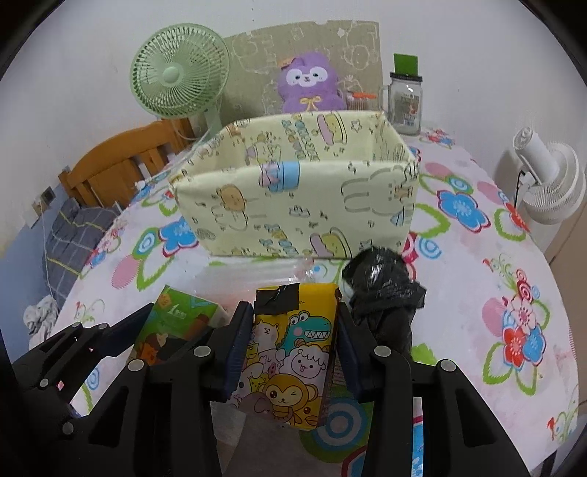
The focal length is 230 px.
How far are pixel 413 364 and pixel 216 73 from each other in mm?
481

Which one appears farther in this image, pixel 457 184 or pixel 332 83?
pixel 332 83

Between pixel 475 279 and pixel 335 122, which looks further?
pixel 335 122

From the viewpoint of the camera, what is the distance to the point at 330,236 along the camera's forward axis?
179 millimetres

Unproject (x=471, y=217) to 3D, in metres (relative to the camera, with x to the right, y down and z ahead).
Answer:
(0.227, -0.043, 0.216)

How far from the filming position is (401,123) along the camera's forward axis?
1.260 ft

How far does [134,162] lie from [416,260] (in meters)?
0.926

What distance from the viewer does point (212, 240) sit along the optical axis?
20.6cm

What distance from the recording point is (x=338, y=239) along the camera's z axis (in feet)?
0.592

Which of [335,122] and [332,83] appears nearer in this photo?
[335,122]

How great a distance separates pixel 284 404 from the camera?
0.284 feet

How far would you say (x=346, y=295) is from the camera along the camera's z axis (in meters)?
0.182

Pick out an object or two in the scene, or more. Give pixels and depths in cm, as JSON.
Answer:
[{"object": "table", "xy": [477, 264], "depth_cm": 17.2}]

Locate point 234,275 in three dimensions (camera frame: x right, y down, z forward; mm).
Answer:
(-55, 23, 212)

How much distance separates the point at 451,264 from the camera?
0.590ft

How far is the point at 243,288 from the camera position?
196 millimetres

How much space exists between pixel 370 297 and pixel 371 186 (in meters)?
0.074

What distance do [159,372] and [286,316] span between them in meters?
0.066
